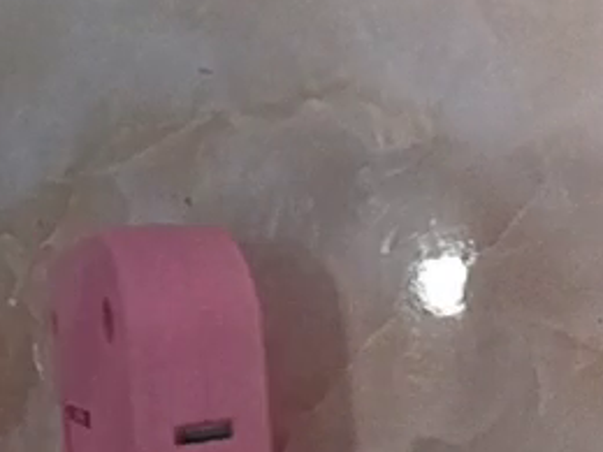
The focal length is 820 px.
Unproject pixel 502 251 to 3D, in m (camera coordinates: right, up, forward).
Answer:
(0.032, -0.004, 0.128)

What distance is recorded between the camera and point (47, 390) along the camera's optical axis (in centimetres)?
14.6

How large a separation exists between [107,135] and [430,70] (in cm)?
5.9

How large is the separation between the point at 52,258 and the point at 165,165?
0.093 feet

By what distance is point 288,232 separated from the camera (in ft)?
0.451

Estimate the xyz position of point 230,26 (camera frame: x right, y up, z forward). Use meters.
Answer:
(-0.012, 0.035, 0.143)

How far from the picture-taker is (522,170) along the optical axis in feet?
0.422

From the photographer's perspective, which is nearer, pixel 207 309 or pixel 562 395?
pixel 207 309

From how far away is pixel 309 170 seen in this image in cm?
13.7

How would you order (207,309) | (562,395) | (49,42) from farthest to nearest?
(49,42)
(562,395)
(207,309)

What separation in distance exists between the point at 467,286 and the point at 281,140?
40 mm

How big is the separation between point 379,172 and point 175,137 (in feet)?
0.122

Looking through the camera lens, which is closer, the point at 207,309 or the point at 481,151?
the point at 207,309

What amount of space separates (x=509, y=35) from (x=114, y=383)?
0.082 metres

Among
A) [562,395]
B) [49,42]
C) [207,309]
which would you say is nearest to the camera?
[207,309]

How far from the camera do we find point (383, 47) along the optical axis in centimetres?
13.6

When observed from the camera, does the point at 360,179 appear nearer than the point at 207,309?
No

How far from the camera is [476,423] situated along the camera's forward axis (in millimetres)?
127

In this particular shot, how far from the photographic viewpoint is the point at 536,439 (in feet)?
0.409

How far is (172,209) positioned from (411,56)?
49 millimetres

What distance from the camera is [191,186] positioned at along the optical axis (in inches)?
5.61

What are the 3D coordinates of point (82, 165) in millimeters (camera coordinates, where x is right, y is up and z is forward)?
(-41, 11, 148)

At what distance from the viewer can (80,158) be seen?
0.487 ft
